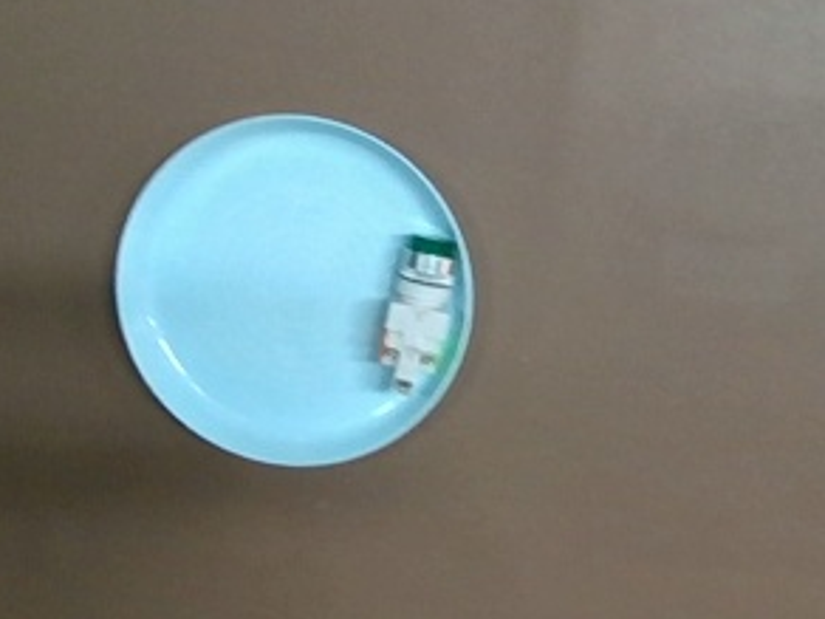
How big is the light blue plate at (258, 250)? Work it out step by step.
Real size ≈ 18.8 cm
Opposite edges: (117, 291), (473, 291)
Size in the image = 473 - 117 = 356 px
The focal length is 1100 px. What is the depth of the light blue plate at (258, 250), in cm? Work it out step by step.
Distance from the camera = focal length × real size / size in the image = 1100 × 18.8 / 356 = 58.1 cm
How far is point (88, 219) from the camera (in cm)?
57.8
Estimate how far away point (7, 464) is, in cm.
61.0
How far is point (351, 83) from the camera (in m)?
0.561
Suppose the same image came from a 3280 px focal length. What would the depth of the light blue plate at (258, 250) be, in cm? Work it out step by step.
Distance from the camera = focal length × real size / size in the image = 3280 × 18.8 / 356 = 173.2 cm
